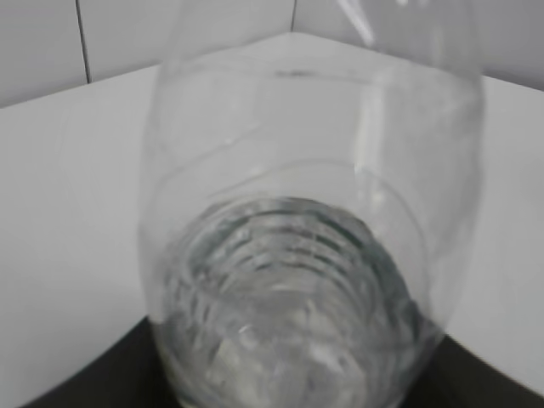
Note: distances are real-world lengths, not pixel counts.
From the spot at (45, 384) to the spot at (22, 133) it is 21.0 cm.
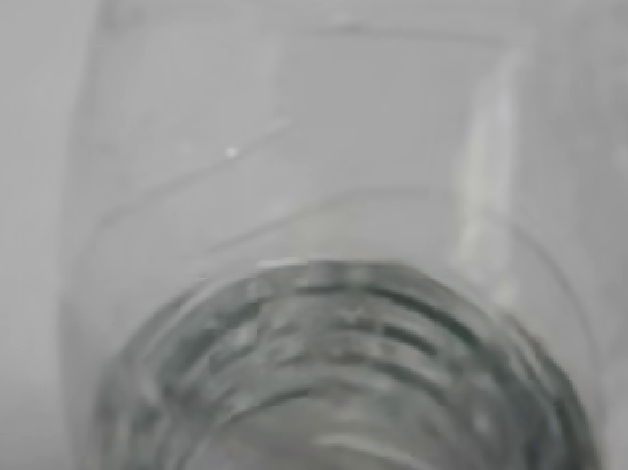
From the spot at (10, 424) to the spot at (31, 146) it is 12.1 cm.
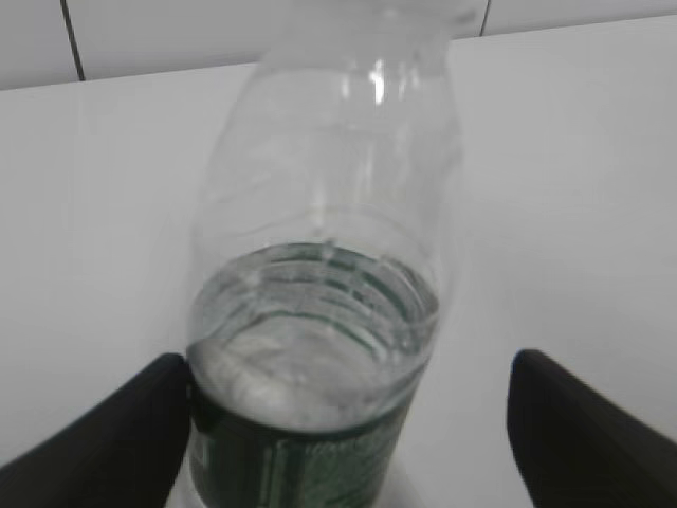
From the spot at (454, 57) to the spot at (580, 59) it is 12.4 cm.
